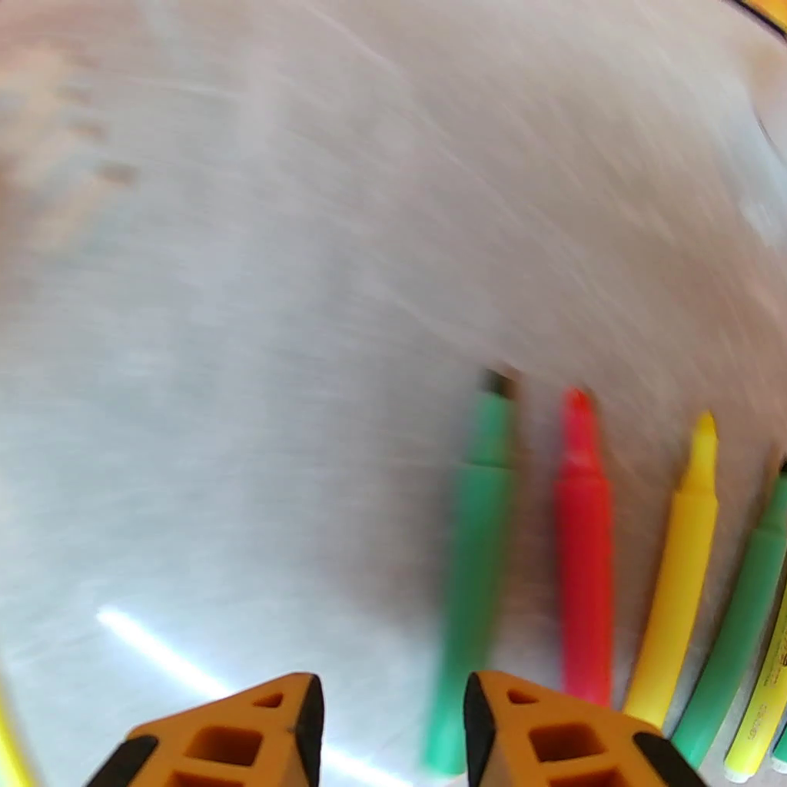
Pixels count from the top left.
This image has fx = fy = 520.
To align with the gripper, the green marker at 483,506 must be shifted in the image frame to the left.
Best lateral move for the gripper to clear the yellow marker at 695,501: left.
